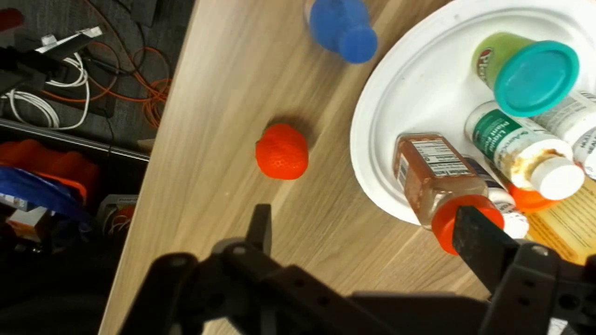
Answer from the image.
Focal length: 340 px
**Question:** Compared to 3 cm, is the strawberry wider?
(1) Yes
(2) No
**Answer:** 1

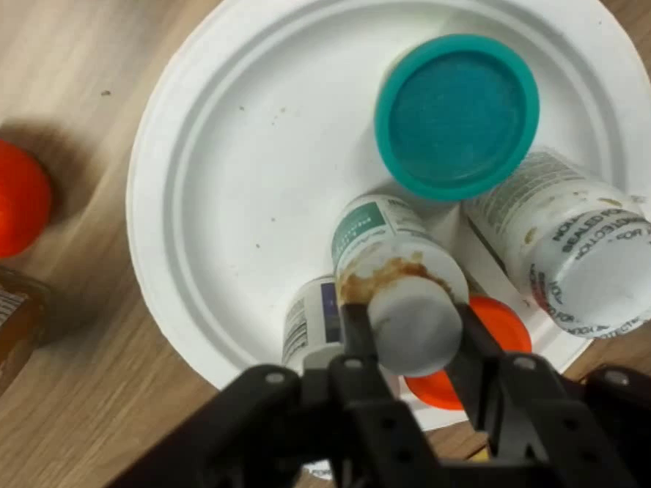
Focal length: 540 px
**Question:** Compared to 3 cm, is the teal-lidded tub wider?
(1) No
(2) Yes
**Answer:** 2

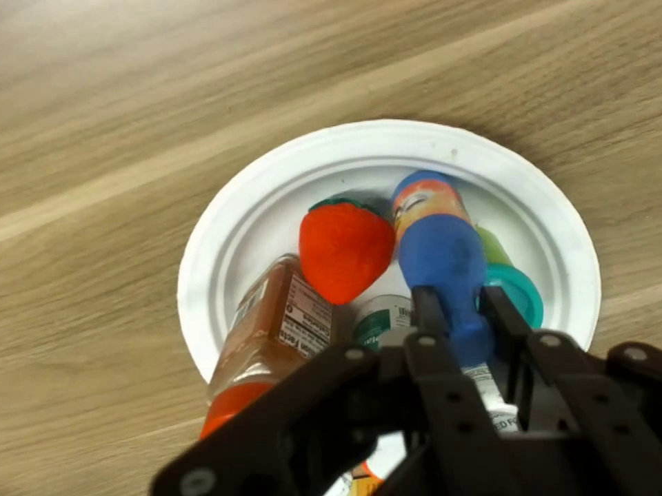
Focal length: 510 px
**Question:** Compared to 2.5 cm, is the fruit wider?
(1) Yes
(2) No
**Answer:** 1

